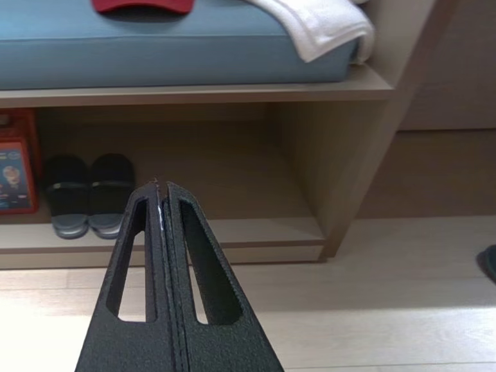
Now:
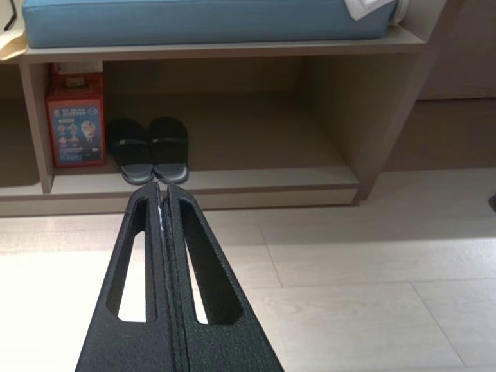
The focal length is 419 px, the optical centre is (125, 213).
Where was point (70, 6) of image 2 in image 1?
out of view
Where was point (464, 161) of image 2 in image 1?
[451, 207]
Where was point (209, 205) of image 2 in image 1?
hidden
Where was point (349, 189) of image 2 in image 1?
[315, 246]
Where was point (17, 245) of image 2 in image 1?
out of view
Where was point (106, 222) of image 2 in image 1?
[34, 280]
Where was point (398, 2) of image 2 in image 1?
[359, 40]
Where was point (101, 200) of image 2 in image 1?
[26, 255]
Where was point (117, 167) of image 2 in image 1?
[48, 216]
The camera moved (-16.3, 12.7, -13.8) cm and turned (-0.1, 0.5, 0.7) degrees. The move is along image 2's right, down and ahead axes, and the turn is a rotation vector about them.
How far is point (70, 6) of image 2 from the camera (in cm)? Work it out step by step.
Same point in image 1: out of view, so can't triangulate
Estimated depth ≈ 77.0 cm
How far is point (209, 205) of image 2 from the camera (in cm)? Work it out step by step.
Same point in image 1: hidden, so can't triangulate
Estimated depth ≈ 107.2 cm
